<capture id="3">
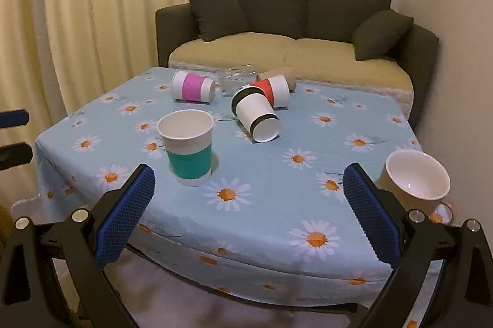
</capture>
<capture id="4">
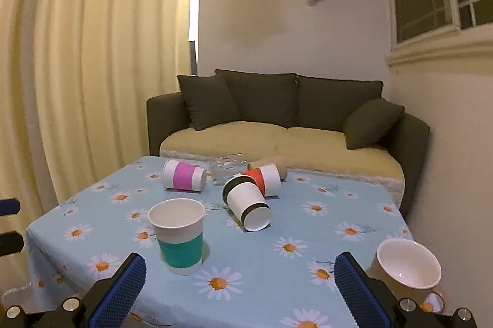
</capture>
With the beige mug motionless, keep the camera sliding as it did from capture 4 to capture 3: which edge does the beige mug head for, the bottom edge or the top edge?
the top edge

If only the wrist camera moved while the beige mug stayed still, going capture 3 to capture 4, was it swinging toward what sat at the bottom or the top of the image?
the top

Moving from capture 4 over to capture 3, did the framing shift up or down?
down

